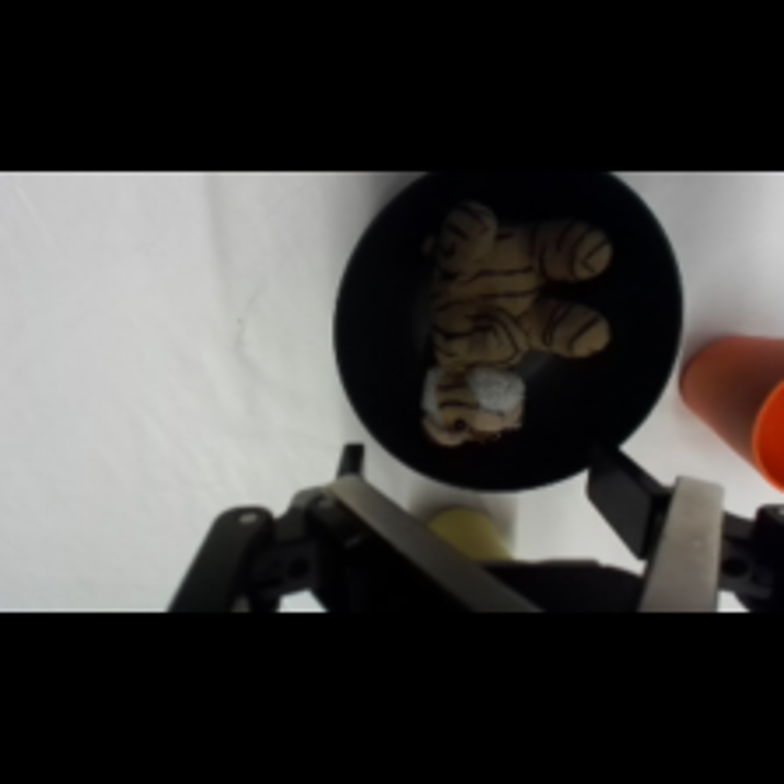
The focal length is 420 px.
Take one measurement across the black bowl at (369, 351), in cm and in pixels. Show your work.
True span ≈ 17.6 cm
Edge pixels: (334, 335), (680, 328)
Span in the image = sqrt((680 - 334)^2 + (335 - 328)^2) = 346 px
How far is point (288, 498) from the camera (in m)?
0.321
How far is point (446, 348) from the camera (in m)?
0.241
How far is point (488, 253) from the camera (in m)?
0.231
